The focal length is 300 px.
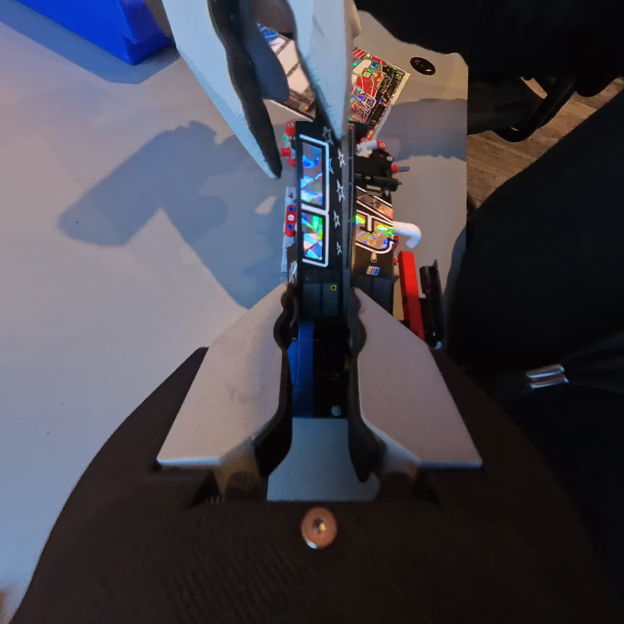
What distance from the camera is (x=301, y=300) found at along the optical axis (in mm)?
139

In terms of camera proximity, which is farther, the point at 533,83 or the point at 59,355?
the point at 533,83

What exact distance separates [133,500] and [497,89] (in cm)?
114.4

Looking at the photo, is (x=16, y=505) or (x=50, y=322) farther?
(x=50, y=322)

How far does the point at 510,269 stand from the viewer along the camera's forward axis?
189mm

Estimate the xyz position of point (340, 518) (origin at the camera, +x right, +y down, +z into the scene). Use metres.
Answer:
(0.005, 0.035, 0.050)

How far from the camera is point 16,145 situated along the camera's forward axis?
226mm

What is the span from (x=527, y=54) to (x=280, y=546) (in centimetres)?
36.0

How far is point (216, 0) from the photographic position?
115mm

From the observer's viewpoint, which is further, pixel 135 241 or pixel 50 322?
pixel 135 241

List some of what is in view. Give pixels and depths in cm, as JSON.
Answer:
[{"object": "blue bin", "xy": [80, 9], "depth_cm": 25.5}, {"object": "holographic sticker sheet", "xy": [375, 87], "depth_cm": 34.2}, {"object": "black lego model", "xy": [313, 199], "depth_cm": 12.7}, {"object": "grey table", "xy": [80, 269], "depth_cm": 19.9}, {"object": "red beam", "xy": [410, 288], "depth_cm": 17.6}]

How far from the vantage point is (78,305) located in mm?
189

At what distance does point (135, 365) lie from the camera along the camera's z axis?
0.181 meters

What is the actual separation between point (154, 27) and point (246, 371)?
0.330 meters

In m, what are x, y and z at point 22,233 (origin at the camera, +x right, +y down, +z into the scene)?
(-0.184, -0.049, 0.201)

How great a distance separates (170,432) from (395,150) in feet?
1.071

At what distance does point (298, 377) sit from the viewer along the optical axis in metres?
0.140

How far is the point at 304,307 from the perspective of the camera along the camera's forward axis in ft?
0.459
